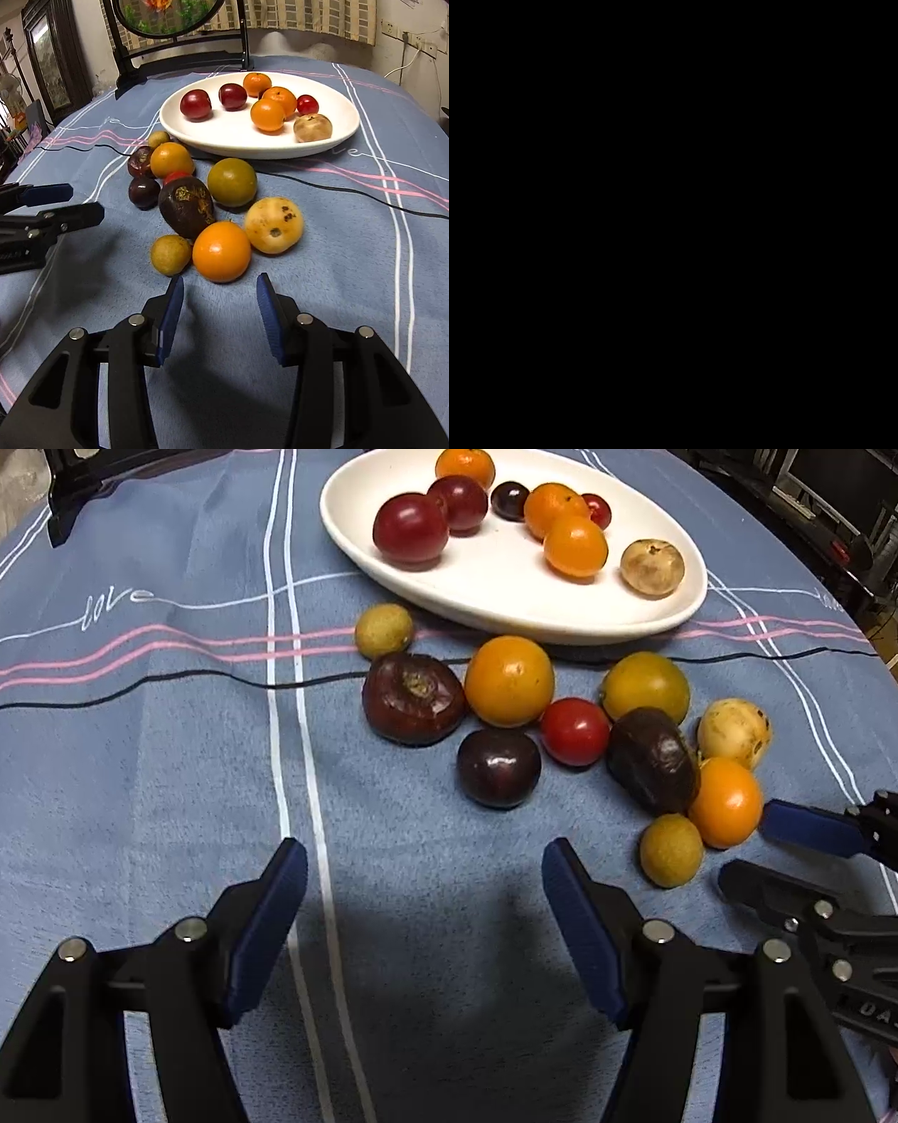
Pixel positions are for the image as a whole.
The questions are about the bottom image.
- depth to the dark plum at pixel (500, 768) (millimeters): 151
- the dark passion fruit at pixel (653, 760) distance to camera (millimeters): 136
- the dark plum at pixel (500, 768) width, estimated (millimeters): 31
